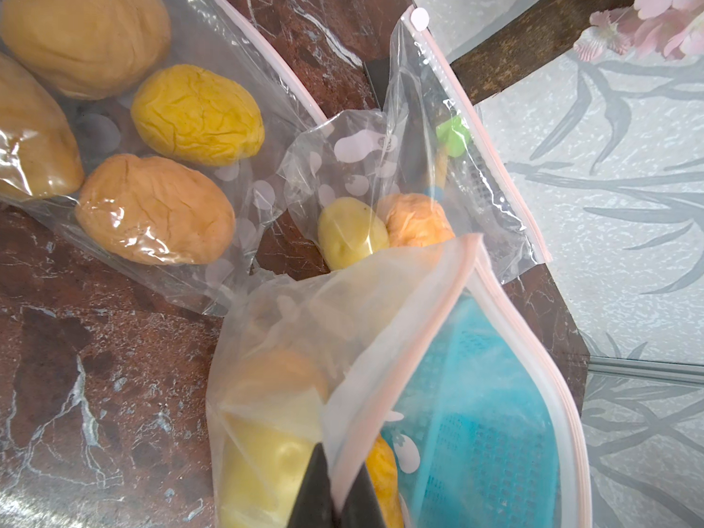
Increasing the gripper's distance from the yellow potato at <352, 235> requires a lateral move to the left.
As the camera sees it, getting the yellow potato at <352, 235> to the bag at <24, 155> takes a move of 6.4 inches left, 0.9 inches up and 4.1 inches back.
